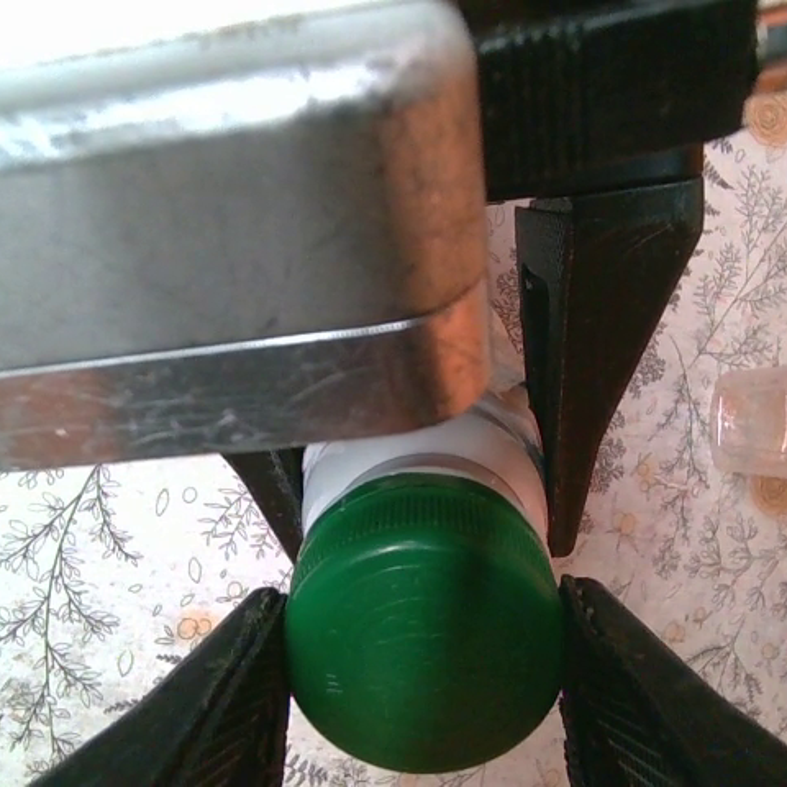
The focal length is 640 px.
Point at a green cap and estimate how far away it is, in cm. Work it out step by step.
Location: (425, 614)
Edge pixels: (287, 623), (561, 623)
Apparent size = 561 - 287 = 274 px
True size: about 3.4 cm
Distance from the camera = focal length * true size / apparent size = 640 * 3.4 / 274 = 7.9 cm
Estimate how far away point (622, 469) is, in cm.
33.4
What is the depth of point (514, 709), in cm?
8.6
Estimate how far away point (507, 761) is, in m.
0.312
